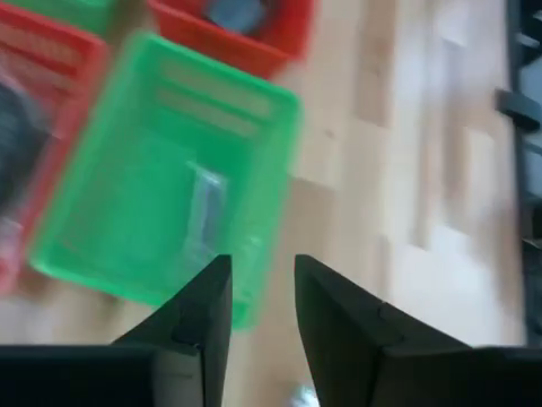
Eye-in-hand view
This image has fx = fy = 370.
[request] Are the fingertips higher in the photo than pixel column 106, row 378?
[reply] yes
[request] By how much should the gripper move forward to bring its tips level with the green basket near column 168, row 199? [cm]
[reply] 15 cm
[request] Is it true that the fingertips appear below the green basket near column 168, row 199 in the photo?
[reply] yes
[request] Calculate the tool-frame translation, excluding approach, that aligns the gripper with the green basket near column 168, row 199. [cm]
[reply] 6 cm left / 3 cm down
